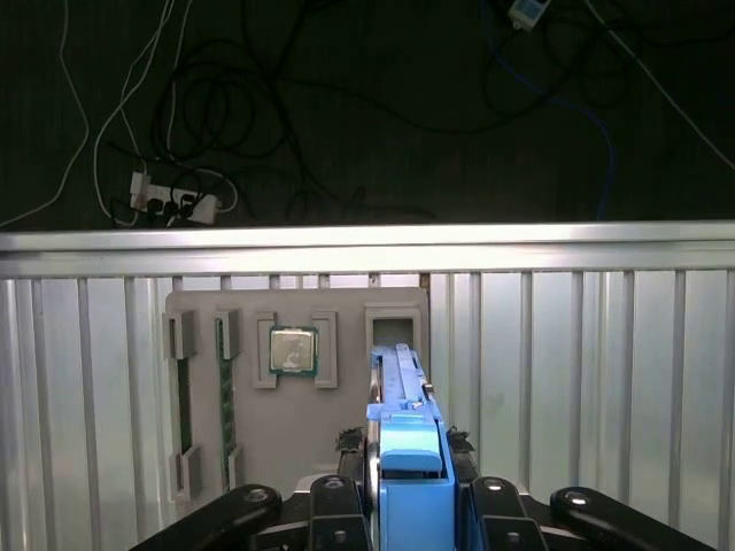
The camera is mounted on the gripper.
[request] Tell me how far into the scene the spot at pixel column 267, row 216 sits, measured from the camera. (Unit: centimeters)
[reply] The camera is 118.5 cm from the spot at pixel column 267, row 216.
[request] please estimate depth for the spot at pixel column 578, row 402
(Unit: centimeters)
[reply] Roughly 35.8 cm from the viewpoint.
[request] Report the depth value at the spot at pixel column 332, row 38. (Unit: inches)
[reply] Its depth is about 44.8 in.
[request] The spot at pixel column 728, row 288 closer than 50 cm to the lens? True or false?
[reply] True.
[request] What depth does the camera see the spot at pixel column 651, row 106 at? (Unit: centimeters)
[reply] I'd estimate 112.4 cm.
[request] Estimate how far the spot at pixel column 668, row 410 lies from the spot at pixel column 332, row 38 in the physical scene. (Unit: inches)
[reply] 43.6 in or so.
